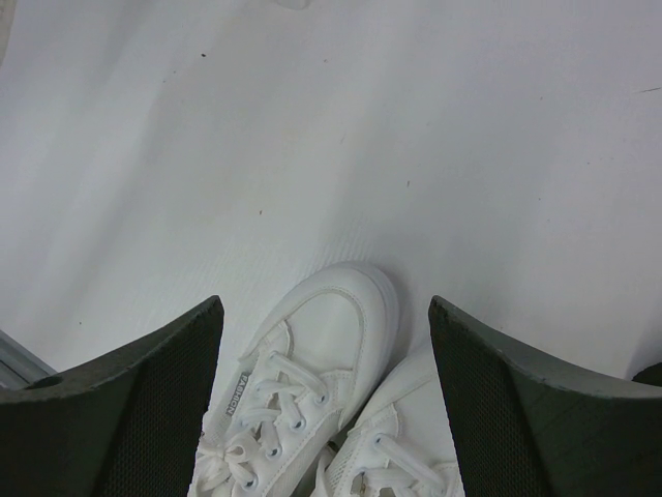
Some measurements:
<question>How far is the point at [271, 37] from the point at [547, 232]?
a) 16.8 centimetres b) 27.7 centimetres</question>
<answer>b</answer>
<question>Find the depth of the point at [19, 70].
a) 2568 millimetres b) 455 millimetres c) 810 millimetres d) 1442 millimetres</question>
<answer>b</answer>
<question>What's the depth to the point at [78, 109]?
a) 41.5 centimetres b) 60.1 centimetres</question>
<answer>a</answer>
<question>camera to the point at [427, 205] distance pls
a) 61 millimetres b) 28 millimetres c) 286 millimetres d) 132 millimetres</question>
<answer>c</answer>
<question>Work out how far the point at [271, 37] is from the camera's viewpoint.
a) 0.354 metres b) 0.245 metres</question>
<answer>a</answer>
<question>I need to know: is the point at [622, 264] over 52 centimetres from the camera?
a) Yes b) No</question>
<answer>b</answer>
